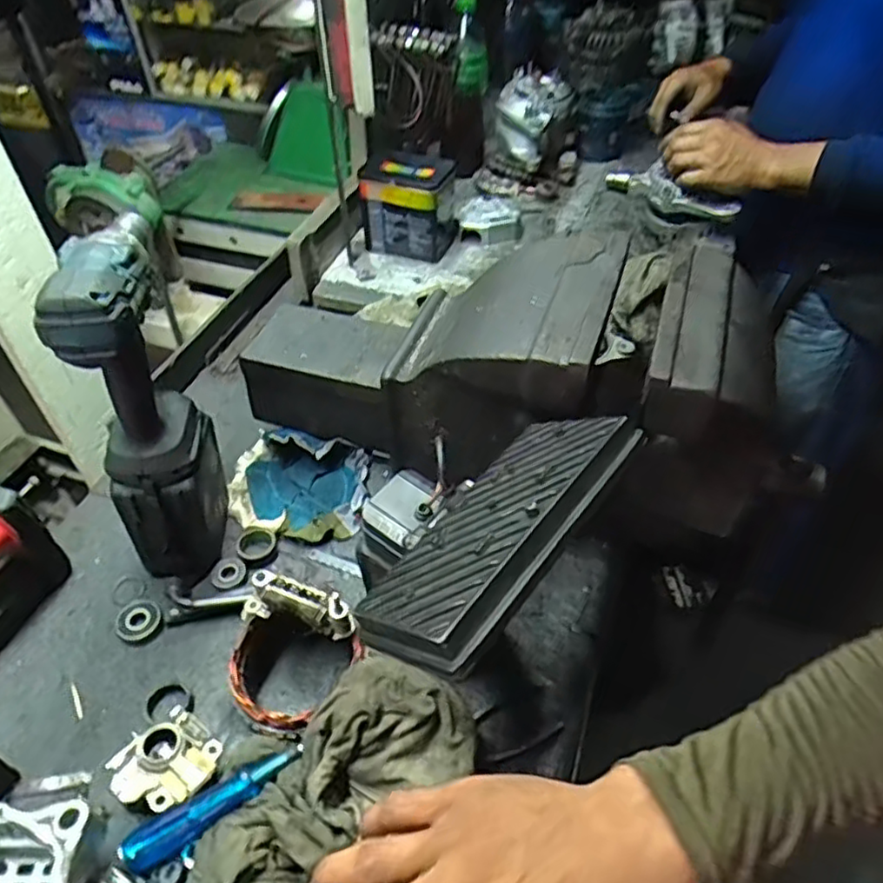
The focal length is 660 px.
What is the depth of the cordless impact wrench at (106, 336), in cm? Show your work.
Edge pixels: (80, 237), (191, 585)
Real size across the line of sight ≈ 33.3 cm
Apparent size = √((191 - 80)² + (585 - 237)²) = 365 px
Depth = focal length × real size / apparent size = 660 × 33.3 / 365 = 60.2 cm
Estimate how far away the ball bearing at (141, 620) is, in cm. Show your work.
Edge pixels: (114, 622), (162, 622)
Real size across the line of sight ≈ 4.6 cm
Apparent size = 162 - 114 = 48 px
Depth = focal length × real size / apparent size = 660 × 4.6 / 48 = 63.2 cm
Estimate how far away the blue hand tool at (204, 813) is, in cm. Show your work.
Edge pixels: (117, 859), (300, 755)
Real size across the line of sight ≈ 15.9 cm
Apparent size = √((300 - 117)² + (859 - 755)²) = 210 px
Depth = focal length × real size / apparent size = 660 × 15.9 / 210 = 50.0 cm
